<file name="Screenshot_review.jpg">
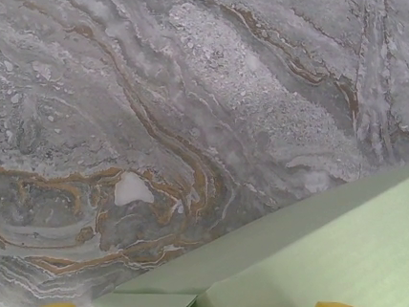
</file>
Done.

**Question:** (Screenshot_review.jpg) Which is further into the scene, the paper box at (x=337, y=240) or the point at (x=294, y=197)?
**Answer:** point at (x=294, y=197)

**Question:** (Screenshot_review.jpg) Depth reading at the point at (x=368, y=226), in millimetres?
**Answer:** 118

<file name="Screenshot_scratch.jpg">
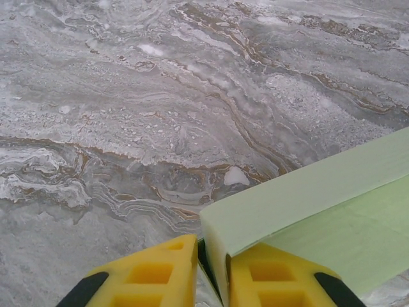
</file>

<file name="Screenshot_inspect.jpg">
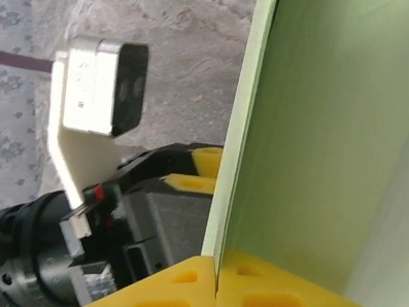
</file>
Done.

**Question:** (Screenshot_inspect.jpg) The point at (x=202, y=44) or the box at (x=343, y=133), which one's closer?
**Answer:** box at (x=343, y=133)

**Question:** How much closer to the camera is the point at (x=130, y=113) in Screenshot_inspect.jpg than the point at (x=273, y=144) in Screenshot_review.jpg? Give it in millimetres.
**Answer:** 71

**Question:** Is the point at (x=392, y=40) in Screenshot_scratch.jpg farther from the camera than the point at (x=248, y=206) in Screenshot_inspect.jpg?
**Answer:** yes

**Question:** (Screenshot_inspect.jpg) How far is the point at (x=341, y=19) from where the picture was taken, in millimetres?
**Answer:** 83

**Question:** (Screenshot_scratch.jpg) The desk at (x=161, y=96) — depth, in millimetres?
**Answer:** 257

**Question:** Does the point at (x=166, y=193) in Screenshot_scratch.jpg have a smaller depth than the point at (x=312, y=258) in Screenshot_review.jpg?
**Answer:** no

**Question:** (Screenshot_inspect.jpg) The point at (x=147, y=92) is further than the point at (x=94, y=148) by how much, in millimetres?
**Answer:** 170

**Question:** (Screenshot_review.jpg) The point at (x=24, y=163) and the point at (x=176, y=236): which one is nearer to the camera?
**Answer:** point at (x=24, y=163)

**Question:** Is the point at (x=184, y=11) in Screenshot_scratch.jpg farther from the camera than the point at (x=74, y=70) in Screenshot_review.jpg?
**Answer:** yes

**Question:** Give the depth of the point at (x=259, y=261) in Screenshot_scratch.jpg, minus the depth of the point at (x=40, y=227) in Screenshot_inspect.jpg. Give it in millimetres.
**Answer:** -127

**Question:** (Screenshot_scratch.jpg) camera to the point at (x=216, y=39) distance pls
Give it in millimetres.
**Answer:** 298

